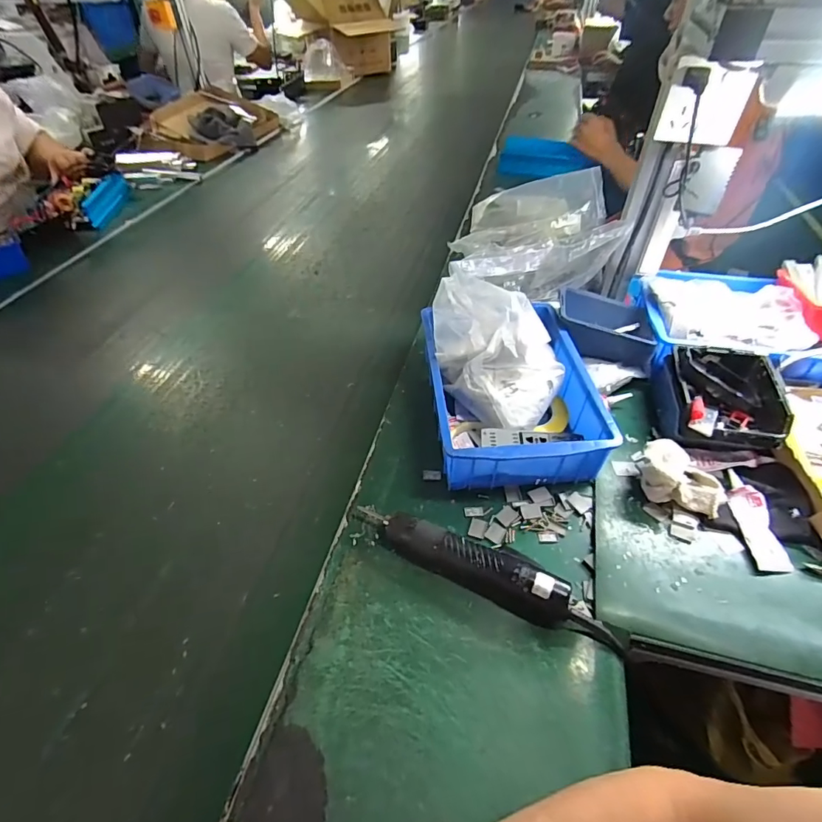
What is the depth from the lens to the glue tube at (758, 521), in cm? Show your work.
Edge pixels: (733, 469), (776, 573)
Actual size across the line of sight ≈ 12.9 cm
Size in pixels = √((776 − 733)² + (573 − 469)²) = 113 px
Focal length ≈ 460 px
Distance = focal length × actual size ÷ size in pixels = 460 × 12.9 ÷ 113 = 52.5 cm
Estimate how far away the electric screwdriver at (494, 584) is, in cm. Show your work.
Edge pixels: (356, 508), (621, 644)
Actual size across the line of sight ≈ 31.2 cm
Size in pixels = √((621 − 356)² + (644 − 508)²) = 298 px
Distance = focal length × actual size ÷ size in pixels = 460 × 31.2 ÷ 298 = 48.2 cm
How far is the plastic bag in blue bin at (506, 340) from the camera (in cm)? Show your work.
Edge pixels: (490, 282), (490, 427)
Actual size across the line of sight ≈ 18.8 cm
Size in pixels = 427 − 282 = 145 px
Distance = focal length × actual size ÷ size in pixels = 460 × 18.8 ÷ 145 = 59.6 cm
